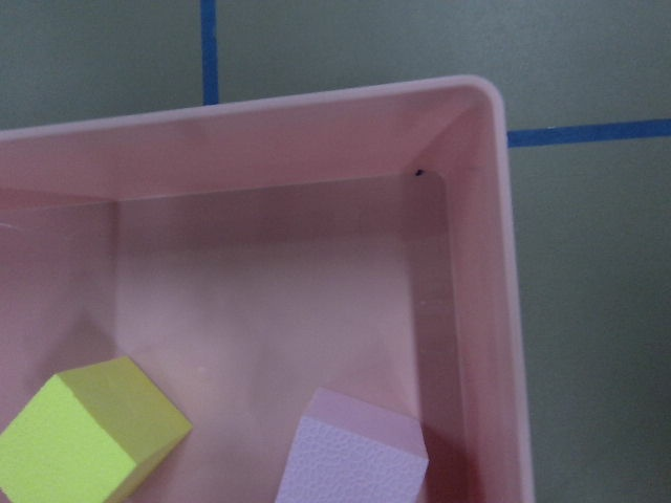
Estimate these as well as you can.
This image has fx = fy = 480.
What depth does the camera see the point at (x=145, y=464) at, in m?
0.248 m.
What depth does the camera see the point at (x=319, y=312) at, in m?
0.286 m.
What depth does the camera see the point at (x=89, y=204) at, in m?
0.309 m.
What depth does the camera see the point at (x=612, y=87) at, in m?
0.280 m.
What depth does the camera see the point at (x=46, y=478) at, in m?
0.229 m.
